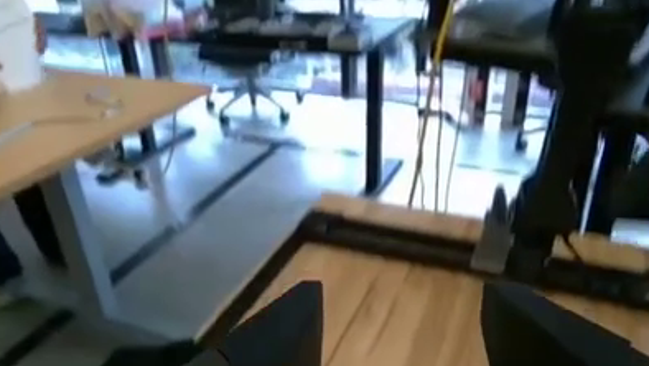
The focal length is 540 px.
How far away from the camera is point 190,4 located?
2.76 m

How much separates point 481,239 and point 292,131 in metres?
2.75

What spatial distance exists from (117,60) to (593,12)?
2495mm

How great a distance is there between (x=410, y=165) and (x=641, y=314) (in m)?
2.27

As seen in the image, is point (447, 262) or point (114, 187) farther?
point (114, 187)

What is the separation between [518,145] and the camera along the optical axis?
10.578 feet

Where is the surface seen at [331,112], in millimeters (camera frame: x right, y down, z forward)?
(57, -492, 3837)

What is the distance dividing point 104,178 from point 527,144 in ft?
8.14

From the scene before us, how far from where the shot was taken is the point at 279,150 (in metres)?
3.27

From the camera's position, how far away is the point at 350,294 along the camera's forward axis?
79.0cm

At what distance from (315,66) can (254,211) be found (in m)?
1.85

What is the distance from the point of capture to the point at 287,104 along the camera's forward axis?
400.8 centimetres

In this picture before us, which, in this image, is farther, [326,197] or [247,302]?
[326,197]

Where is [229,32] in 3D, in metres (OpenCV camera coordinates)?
(-0.386, -0.615, 2.252)

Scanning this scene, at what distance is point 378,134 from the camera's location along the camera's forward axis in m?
2.58

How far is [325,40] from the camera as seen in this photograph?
2104mm

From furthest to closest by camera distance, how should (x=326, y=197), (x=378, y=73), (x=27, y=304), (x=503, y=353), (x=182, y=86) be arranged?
(x=378, y=73) → (x=27, y=304) → (x=182, y=86) → (x=326, y=197) → (x=503, y=353)

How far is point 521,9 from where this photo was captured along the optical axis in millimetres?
1151

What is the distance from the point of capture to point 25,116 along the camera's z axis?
4.647ft

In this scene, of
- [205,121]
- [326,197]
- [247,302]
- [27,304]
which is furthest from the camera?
[205,121]

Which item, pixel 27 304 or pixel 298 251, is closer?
pixel 298 251

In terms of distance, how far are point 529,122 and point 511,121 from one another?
0.381 ft

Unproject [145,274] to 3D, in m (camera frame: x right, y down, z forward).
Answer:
(-0.710, 0.367, 2.142)
